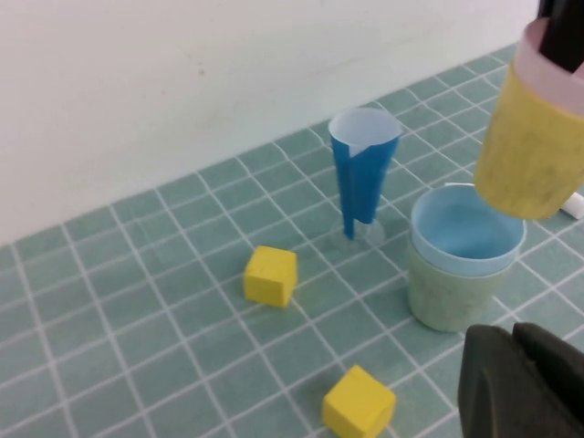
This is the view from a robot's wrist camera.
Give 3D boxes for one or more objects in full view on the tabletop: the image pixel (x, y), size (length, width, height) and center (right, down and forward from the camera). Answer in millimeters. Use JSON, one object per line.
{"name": "light blue cup", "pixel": [453, 229], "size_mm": [78, 66, 112], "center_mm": [123, 44, 432]}
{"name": "yellow block", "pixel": [270, 277], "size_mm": [40, 37, 37], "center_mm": [-17, 54, 486]}

